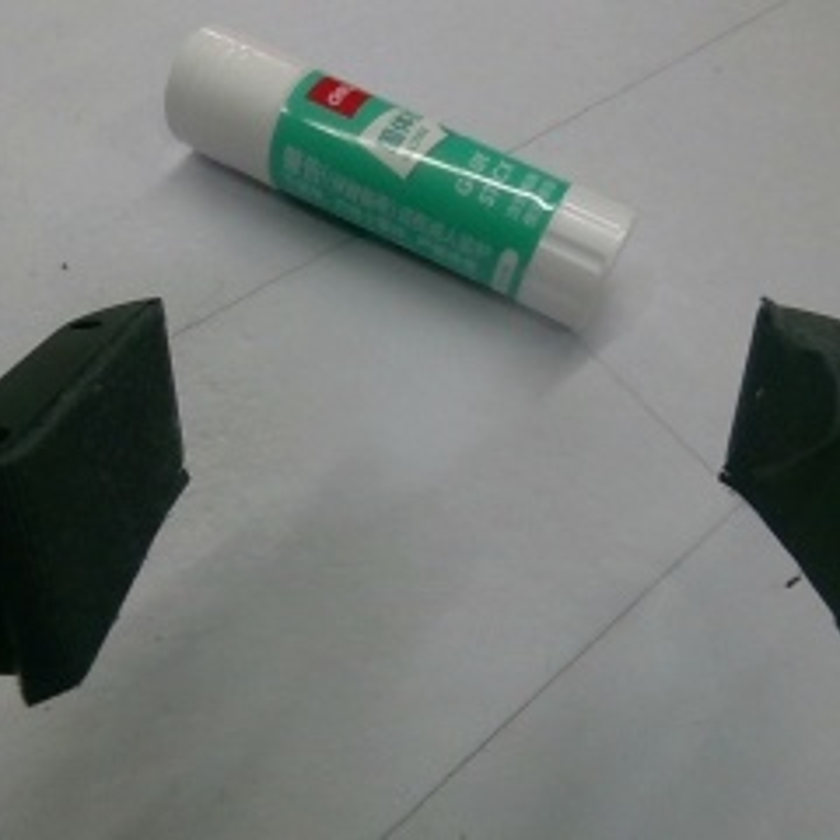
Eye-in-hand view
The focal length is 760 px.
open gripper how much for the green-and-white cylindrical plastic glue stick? 1.0 inches
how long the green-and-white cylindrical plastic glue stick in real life 3.7 inches
